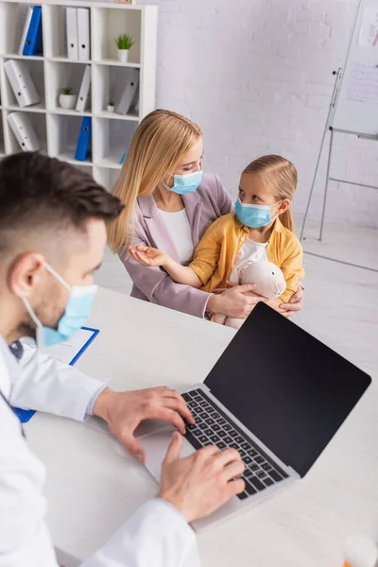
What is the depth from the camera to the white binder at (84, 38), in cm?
345.5
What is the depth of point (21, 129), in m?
3.824
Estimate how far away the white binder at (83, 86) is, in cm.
362.4
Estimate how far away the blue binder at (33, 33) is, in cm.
351.2
